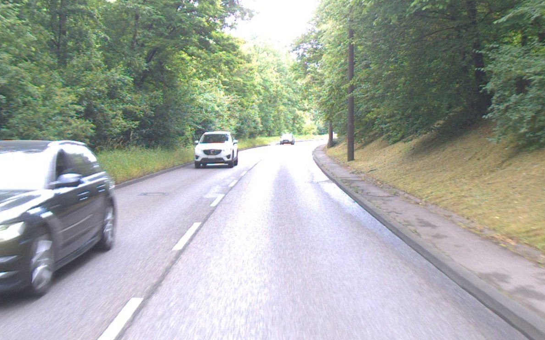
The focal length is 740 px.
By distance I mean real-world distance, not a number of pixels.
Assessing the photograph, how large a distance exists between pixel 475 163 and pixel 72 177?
12.2 meters

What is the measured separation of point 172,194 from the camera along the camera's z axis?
19392 millimetres

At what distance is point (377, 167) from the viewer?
28045 millimetres

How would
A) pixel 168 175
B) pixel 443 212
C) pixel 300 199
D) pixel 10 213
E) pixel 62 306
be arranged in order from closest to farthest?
pixel 62 306
pixel 10 213
pixel 443 212
pixel 300 199
pixel 168 175

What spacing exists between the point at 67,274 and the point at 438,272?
4.13m

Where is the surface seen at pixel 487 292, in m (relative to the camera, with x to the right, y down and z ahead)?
(2.06, 1.12, 7.14)

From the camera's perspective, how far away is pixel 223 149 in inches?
1405

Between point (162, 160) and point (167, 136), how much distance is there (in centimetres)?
868

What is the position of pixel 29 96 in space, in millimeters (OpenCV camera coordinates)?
(-6317, -1839, 19320)

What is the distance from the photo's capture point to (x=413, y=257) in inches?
379

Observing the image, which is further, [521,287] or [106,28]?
[106,28]

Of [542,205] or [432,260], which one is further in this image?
[542,205]

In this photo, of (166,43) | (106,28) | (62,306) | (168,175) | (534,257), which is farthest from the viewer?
(166,43)

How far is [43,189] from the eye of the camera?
27.1 feet

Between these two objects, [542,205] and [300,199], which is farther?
[300,199]

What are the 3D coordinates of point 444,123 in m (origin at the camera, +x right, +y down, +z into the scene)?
(7.30, -1.90, 31.27)

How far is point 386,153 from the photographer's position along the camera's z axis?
3274cm

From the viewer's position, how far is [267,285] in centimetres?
778

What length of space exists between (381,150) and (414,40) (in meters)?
9.70

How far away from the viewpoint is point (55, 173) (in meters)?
9.40

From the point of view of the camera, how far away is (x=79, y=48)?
96.9 feet

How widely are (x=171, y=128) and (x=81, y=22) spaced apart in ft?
37.2

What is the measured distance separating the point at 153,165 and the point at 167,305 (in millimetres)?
22125
